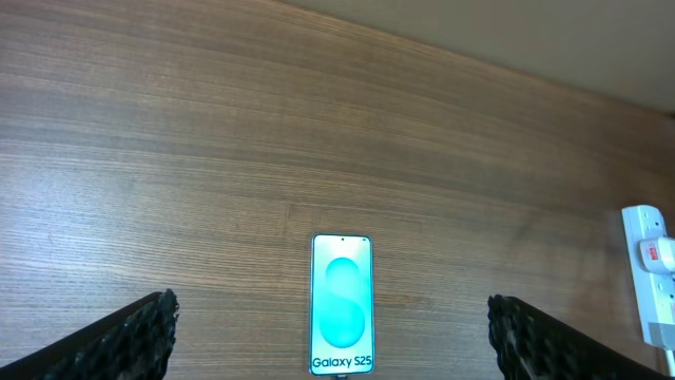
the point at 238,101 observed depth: 410 mm
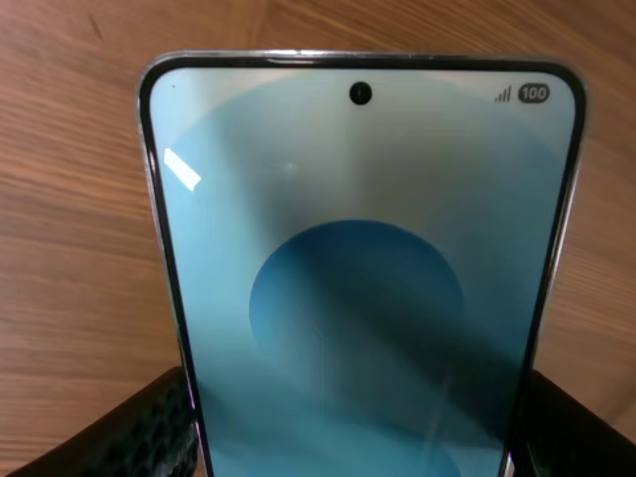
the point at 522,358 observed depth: 81 mm
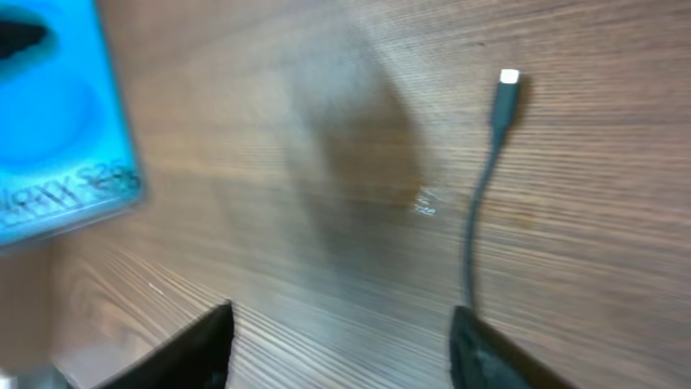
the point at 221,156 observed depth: 355 mm
